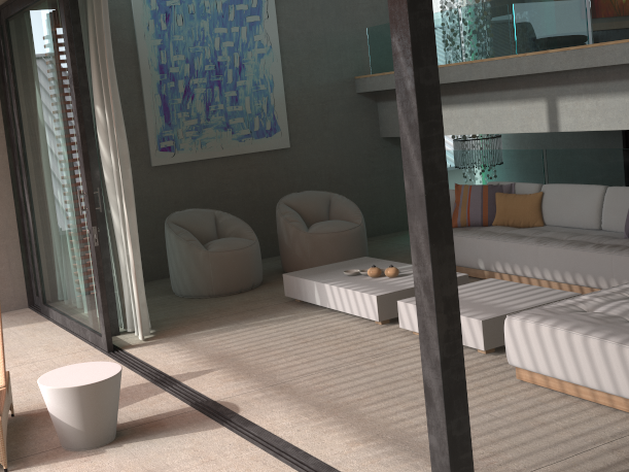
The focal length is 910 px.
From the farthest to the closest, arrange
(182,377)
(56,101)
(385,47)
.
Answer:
(385,47) > (56,101) > (182,377)

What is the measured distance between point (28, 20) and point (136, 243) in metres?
2.18

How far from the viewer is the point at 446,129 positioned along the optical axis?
10148mm

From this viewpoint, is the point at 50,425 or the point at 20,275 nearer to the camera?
the point at 50,425

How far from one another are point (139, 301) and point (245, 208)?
10.6 ft

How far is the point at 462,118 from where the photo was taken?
9.89 m

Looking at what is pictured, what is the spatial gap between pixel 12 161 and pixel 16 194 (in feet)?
1.09

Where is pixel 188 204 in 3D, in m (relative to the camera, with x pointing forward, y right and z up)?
(9.95, -1.39, 0.35)

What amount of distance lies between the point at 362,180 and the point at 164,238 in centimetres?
267

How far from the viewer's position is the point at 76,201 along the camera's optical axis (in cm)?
714

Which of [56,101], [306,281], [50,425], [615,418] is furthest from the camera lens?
[306,281]

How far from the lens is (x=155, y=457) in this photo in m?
4.86

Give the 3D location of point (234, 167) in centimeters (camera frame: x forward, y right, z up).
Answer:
(1020, -91, 77)

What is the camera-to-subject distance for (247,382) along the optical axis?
5.92 m

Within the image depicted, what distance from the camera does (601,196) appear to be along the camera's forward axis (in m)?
7.92

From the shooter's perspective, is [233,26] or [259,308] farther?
[233,26]

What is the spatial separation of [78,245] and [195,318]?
4.00 feet

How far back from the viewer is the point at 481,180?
10569mm

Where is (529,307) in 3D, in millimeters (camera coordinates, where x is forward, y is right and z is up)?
(6154, 1417, -469)

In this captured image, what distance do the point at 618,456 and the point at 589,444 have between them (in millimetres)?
176

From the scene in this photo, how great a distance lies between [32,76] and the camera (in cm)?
771

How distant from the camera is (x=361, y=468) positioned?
4.44 m
